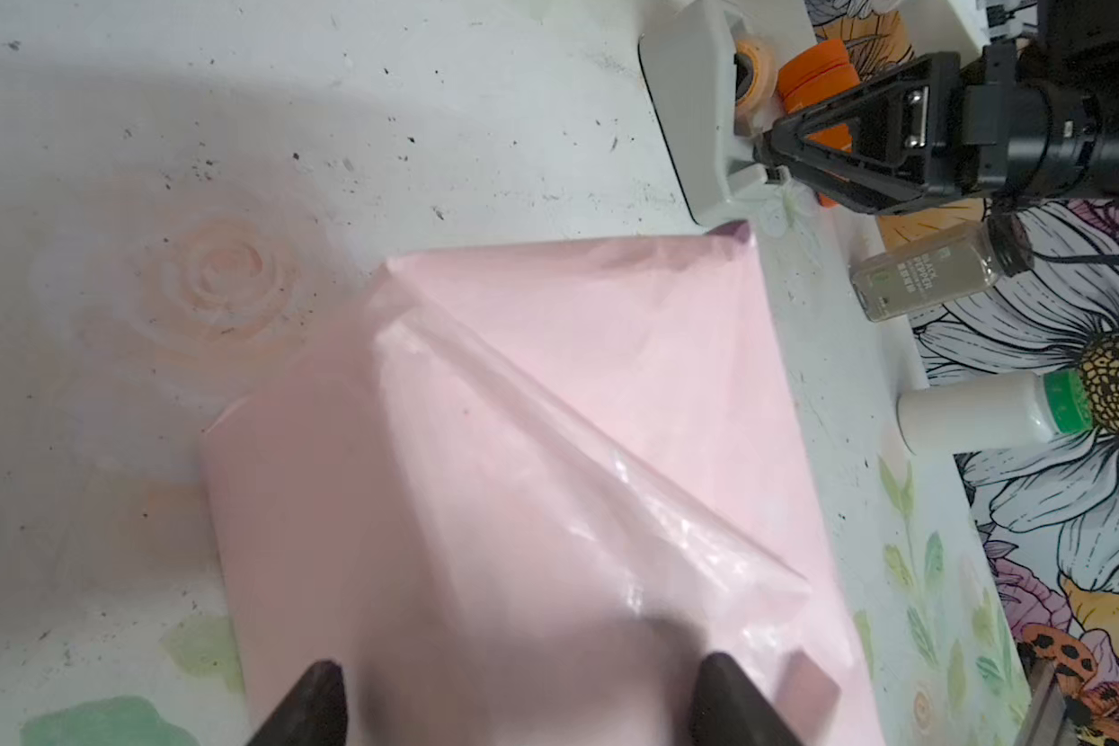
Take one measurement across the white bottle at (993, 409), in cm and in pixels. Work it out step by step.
True size ≈ 5.1 cm
Edges: (990, 375), (997, 450)
Apparent size = √((997 − 990)² + (450 − 375)²) = 75 px
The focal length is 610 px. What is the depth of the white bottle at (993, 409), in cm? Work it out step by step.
Distance = focal length × true size / apparent size = 610 × 5.1 / 75 = 41.5 cm
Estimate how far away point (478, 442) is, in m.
0.080
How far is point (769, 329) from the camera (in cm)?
12.1
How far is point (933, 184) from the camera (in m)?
0.314
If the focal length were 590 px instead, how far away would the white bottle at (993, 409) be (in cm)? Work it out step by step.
Distance = focal length × true size / apparent size = 590 × 5.1 / 75 = 40.1 cm
